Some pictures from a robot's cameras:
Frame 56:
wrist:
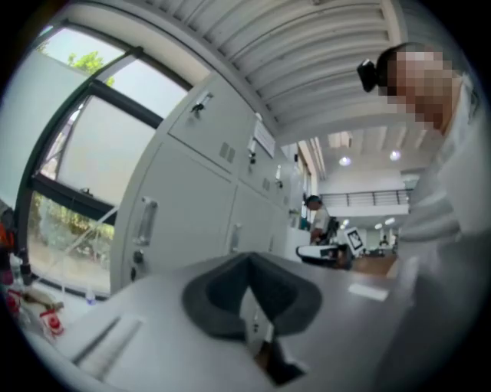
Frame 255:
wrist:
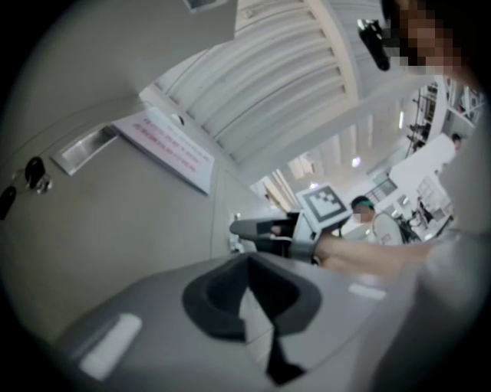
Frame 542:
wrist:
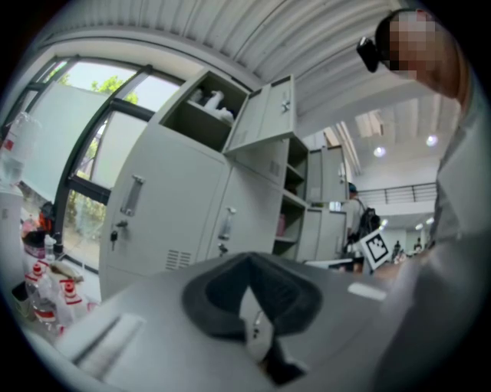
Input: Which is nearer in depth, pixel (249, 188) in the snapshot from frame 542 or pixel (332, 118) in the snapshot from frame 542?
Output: pixel (249, 188) in the snapshot from frame 542
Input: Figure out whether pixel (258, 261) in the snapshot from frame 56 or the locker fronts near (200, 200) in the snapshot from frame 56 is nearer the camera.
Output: pixel (258, 261) in the snapshot from frame 56
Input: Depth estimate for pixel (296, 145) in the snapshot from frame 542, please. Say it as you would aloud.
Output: thirty-one inches
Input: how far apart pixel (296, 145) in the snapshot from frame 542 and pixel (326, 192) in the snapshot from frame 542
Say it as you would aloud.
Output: sixteen inches
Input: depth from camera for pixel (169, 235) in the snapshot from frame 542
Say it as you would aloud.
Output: eleven inches
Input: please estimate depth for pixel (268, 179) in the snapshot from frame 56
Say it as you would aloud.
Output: twenty-six inches
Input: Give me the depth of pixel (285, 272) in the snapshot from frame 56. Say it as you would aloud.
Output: three inches
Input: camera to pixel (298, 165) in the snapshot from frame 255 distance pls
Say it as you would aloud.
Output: one hundred eighty-three inches
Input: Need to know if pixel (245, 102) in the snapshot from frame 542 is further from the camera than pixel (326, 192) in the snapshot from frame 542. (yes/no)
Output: no
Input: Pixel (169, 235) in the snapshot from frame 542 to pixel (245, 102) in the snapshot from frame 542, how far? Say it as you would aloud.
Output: twenty-six inches
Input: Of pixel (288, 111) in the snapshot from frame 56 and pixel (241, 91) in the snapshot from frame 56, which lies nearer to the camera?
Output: pixel (241, 91) in the snapshot from frame 56
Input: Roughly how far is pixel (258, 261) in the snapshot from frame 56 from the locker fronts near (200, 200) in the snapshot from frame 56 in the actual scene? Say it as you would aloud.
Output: eleven inches
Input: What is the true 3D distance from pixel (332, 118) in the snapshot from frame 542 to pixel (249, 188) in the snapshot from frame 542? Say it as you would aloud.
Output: sixty-four inches
